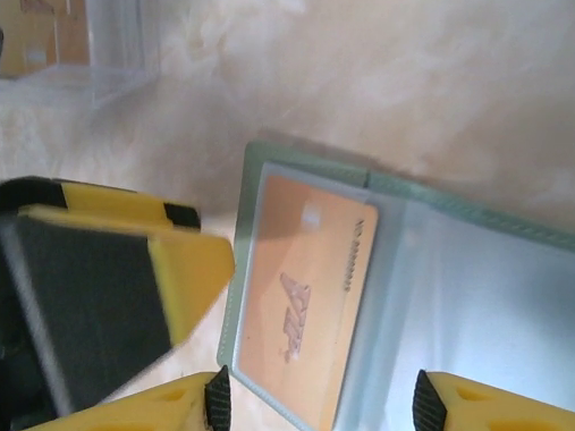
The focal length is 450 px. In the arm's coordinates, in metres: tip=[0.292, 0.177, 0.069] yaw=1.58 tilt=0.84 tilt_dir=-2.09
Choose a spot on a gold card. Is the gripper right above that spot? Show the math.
Gold card: pixel (314, 238)
Where the gripper would land: (455, 332)
Gap right in the picture ≈ -0.058 m
Gap up in the picture ≈ 0.025 m
Picture right, in the arm's axes = (cos(yaw), sin(yaw)) = (cos(1.58), sin(1.58)) = (-0.009, 1.000)
Picture up, in the arm's axes = (-sin(yaw), cos(yaw)) = (-1.000, -0.009)
Move = gap right × picture right + gap up × picture up = -0.058 × (-0.009, 1.000) + 0.025 × (-1.000, -0.009) = (-0.024, -0.058) m
Goal = tip + move = (0.292, 0.177) + (-0.024, -0.058) = (0.268, 0.119) m
Length of the move = √((-0.024)² + (-0.058)²) = 0.063 m
Lined up (within 0.02 m)? 0.063 ≥ 0.02, so no
